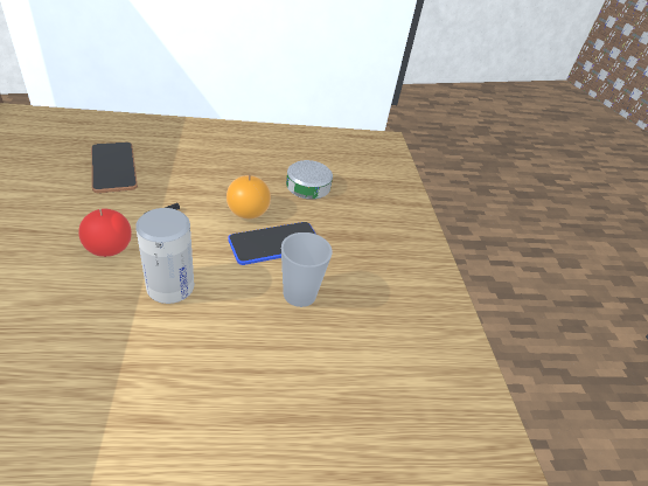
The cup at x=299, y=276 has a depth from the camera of 25 in.
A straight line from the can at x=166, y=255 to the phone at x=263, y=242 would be 8 in long.
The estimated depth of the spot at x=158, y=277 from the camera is 24 in.
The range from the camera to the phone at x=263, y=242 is 30 in.
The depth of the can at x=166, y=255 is 23 in.
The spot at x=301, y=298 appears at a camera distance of 26 in.
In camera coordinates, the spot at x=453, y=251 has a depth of 84 in.
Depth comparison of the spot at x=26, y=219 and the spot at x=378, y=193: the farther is the spot at x=378, y=193.
